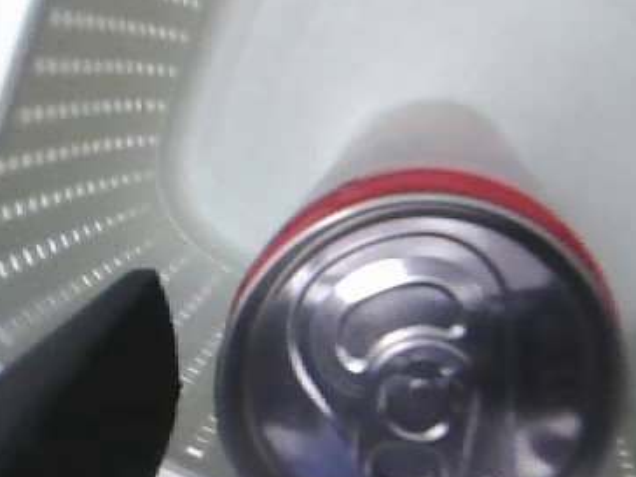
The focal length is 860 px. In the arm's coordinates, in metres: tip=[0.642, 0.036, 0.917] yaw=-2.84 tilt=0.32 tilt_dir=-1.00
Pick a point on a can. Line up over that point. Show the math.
Can: pixel (421, 380)
Going straight down, the gripper lands at: (430, 336)
Error right in the image: about 0.000 m
Error up in the image: about 0.000 m
Image right, in the arm's axes = (cos(yaw), sin(yaw)) = (cos(-2.84), sin(-2.84)) = (-0.955, -0.297)
Image up, in the arm's axes = (-sin(yaw), cos(yaw)) = (0.297, -0.955)
Move = error right * image right + error up * image up = 0.000 * (-0.955, -0.297) + 0.000 * (0.297, -0.955) = (0.000, 0.000) m
New position = tip + move = (0.642, 0.036) + (0.000, 0.000) = (0.642, 0.036) m
Distance to move = sqrt(0.000^2 + 0.000^2) = 0.000 m
Lined up before moving (within 0.02 m)? 0.000 < 0.02, so yes
